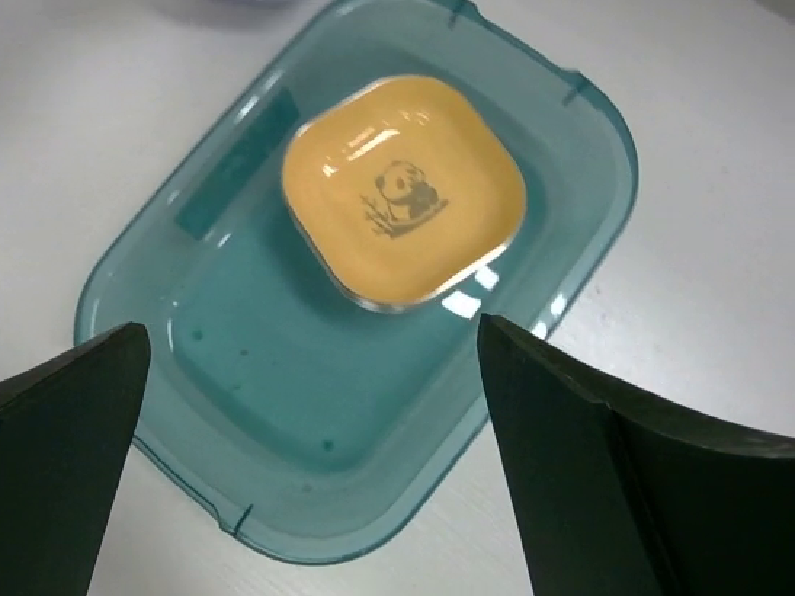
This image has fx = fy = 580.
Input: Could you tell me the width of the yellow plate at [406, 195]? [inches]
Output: 5.7
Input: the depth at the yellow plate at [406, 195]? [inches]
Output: 16.3
